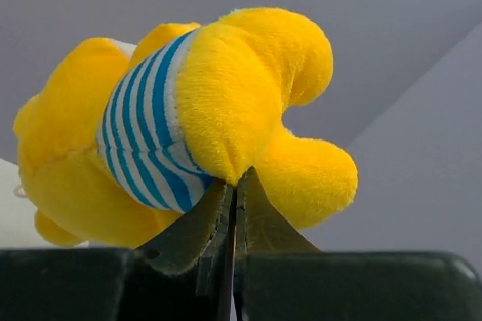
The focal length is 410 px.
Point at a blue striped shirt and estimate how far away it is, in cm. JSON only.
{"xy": [144, 153], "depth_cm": 13.8}
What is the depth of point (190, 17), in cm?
51.2
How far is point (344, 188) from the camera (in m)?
0.156
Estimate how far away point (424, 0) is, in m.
0.582
